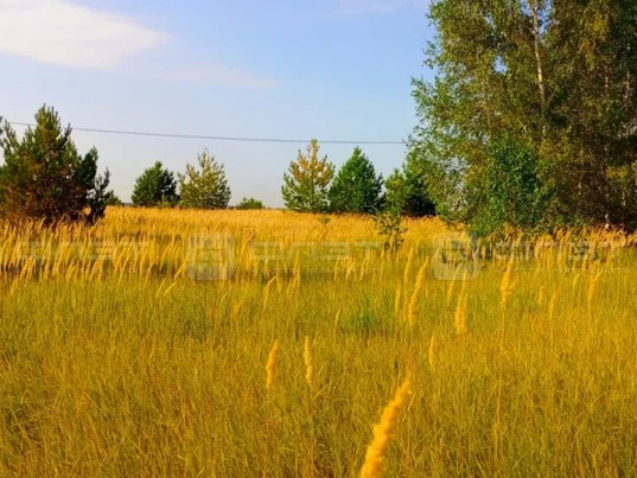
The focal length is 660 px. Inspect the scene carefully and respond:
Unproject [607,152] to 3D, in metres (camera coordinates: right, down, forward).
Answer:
(9.13, -2.74, 19.90)

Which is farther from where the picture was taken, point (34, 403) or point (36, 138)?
point (36, 138)

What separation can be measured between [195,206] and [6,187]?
93.4 ft

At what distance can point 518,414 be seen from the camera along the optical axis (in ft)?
8.15

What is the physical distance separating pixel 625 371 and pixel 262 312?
296 cm

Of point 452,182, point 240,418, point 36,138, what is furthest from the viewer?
point 452,182

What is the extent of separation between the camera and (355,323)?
505 centimetres

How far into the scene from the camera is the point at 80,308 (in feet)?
17.7

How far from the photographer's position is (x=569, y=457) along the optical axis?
6.59 ft

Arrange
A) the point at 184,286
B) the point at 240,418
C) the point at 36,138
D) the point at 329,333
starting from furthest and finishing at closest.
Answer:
the point at 36,138 → the point at 184,286 → the point at 329,333 → the point at 240,418

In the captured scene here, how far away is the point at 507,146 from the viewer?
1263cm

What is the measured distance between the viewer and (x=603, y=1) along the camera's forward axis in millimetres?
18803

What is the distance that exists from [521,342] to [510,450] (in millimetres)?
1792

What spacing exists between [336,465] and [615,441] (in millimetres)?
969

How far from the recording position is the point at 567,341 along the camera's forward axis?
357 cm

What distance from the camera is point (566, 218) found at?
1789cm

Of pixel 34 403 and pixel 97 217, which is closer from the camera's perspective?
pixel 34 403

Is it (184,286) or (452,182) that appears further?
(452,182)

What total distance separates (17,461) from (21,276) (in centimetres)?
504

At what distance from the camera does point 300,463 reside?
2.13 metres

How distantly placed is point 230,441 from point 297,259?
643 centimetres

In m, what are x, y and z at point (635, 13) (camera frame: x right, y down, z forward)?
(9.80, -6.99, 19.53)

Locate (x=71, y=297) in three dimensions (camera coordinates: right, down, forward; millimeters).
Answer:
(-2015, 489, 5797)
